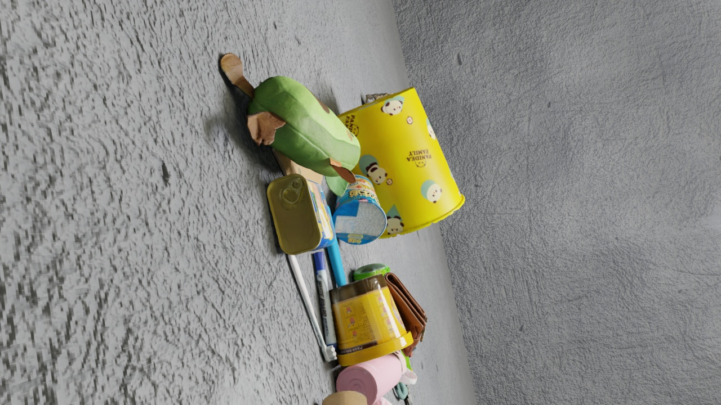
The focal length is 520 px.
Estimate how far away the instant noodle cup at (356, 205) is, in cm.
94.9
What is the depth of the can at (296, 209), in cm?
69.4
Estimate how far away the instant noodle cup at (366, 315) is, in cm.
79.7
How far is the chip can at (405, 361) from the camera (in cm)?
97.3
